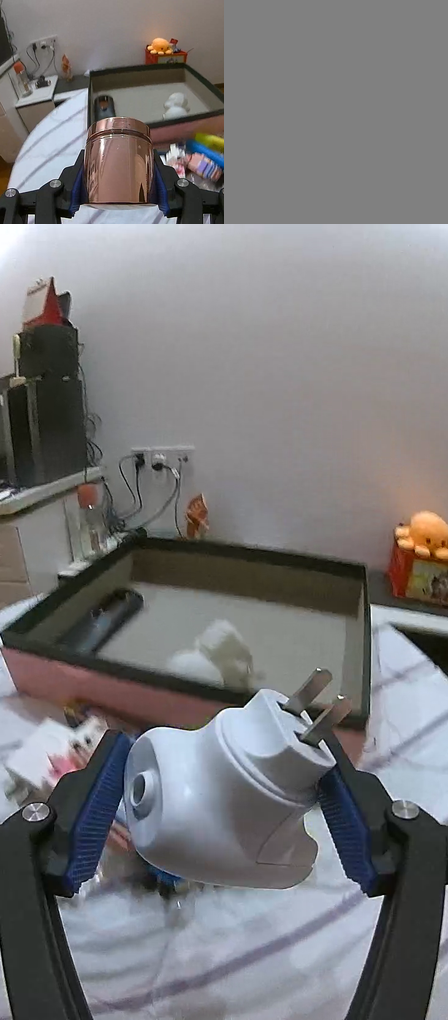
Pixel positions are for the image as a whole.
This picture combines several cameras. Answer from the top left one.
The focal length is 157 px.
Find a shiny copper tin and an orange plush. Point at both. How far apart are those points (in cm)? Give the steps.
Shiny copper tin: at (118, 144), depth ~ 8.9 cm
Orange plush: at (161, 46), depth ~ 112.1 cm
Difference in the image plane ~ 64.7 cm
Depth difference = 112.1 - 8.9 = 103.2 cm
Total distance = sqrt(difference in the image plane**2 + depth difference**2) = sqrt(64.7**2 + 103.2**2) = 121.8 cm
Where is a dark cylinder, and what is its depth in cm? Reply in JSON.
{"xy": [105, 105], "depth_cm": 34.0}
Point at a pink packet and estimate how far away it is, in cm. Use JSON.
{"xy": [205, 167], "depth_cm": 17.4}
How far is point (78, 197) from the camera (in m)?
0.074
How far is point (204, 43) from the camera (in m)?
1.367
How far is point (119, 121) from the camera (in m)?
0.098
